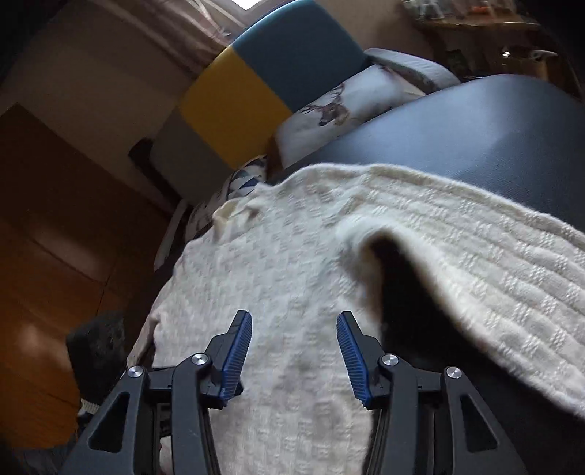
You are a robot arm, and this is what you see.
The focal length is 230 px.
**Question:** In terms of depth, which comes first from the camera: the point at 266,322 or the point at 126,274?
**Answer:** point at 266,322

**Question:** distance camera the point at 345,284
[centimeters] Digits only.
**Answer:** 16.9

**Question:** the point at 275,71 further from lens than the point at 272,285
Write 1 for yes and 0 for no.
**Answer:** 1

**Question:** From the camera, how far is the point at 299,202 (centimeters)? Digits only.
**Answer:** 26.3

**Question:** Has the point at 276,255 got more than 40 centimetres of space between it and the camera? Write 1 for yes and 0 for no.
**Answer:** 0

